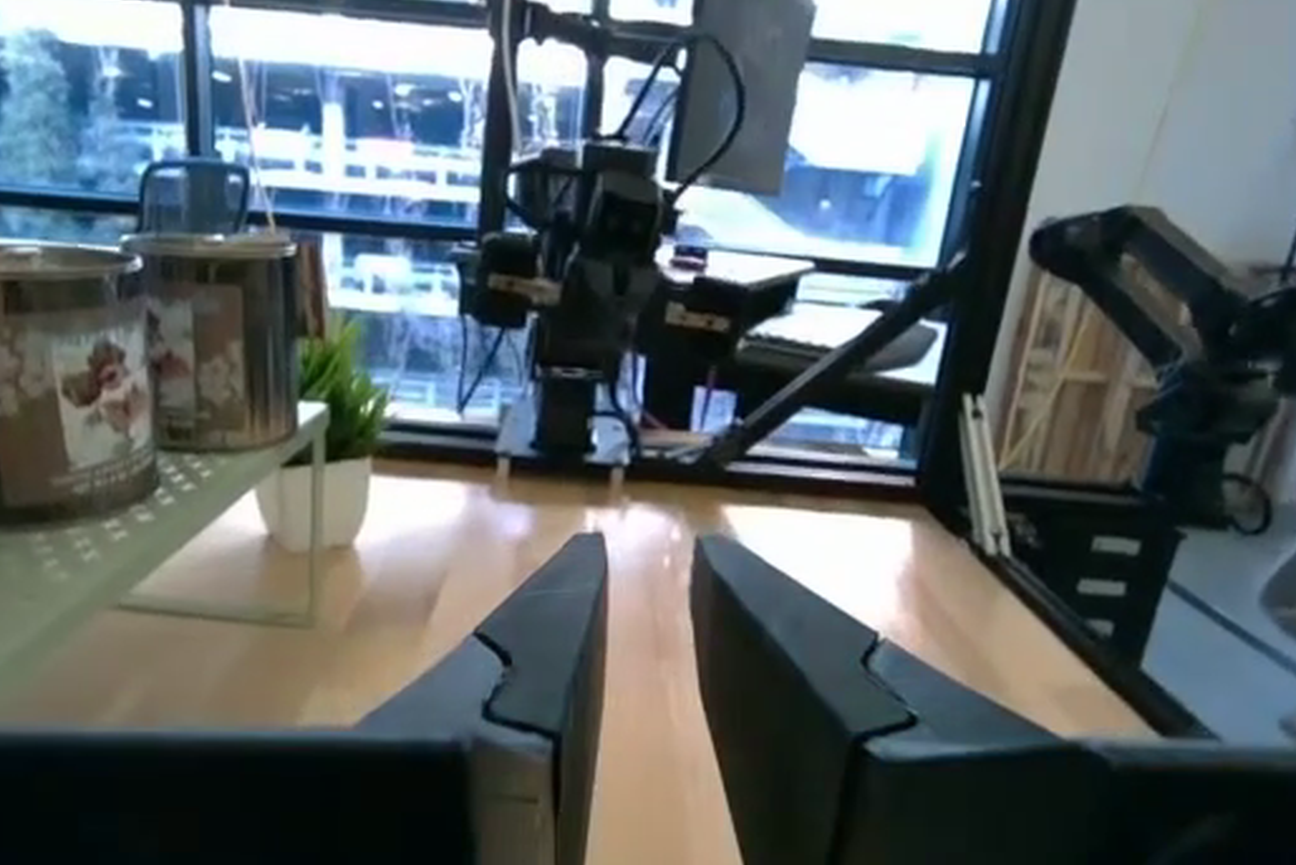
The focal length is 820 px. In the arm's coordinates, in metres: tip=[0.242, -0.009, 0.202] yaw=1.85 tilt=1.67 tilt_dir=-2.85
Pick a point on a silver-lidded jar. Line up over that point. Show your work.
Silver-lidded jar: pixel (223, 278)
Going straight down, the gripper lands: below the picture
Gap right in the picture ~ -0.164 m
Gap up in the picture ~ 0.259 m
Picture right, in the arm's axes = (cos(yaw), sin(yaw)) = (cos(1.85), sin(1.85)) = (-0.276, 0.961)
Picture up, in the arm's axes = (-sin(yaw), cos(yaw)) = (-0.961, -0.276)
Move = gap right * picture right + gap up * picture up = -0.164 * (-0.276, 0.961) + 0.259 * (-0.961, -0.276) = (-0.204, -0.229) m
Goal = tip + move = (0.242, -0.009) + (-0.204, -0.229) = (0.038, -0.238) m
Length of the move = sqrt((-0.204)**2 + (-0.229)**2) = 0.307 m
Lined up already (within 0.02 m)? 0.307 >= 0.02, so no
